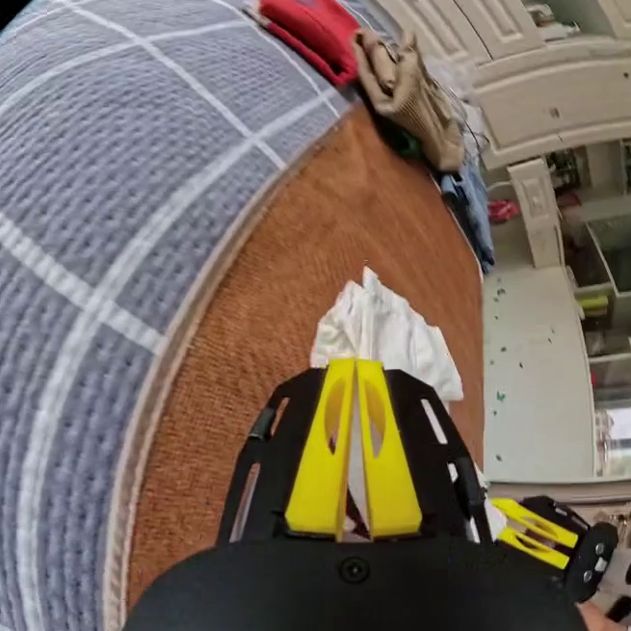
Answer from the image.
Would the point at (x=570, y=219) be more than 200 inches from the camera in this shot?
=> no
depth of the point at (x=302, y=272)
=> Around 0.336 meters.
